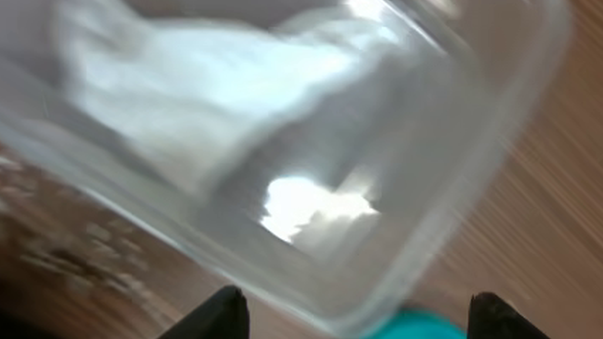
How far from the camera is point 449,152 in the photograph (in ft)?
0.990

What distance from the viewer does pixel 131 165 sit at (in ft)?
0.880

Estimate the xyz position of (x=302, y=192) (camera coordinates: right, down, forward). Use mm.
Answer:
(2, 14, 283)

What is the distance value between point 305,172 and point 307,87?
5.8 cm

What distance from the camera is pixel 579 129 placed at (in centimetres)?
32.0

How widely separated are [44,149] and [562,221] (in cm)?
33.6

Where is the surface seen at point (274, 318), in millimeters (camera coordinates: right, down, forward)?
(-15, 90, 286)

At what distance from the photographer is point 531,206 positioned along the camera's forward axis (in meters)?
0.315

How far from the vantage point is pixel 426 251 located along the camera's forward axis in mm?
302

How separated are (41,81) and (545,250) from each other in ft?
1.101

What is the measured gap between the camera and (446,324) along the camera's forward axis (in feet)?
0.977

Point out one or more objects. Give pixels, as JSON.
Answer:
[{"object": "crumpled white paper napkin", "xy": [197, 82]}]

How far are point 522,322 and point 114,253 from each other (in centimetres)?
24.0

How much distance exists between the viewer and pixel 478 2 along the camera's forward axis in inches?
9.41

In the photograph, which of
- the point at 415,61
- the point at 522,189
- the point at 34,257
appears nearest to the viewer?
the point at 34,257

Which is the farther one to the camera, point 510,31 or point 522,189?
point 522,189

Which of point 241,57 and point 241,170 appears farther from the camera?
point 241,170

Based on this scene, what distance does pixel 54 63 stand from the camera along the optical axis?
0.258 m
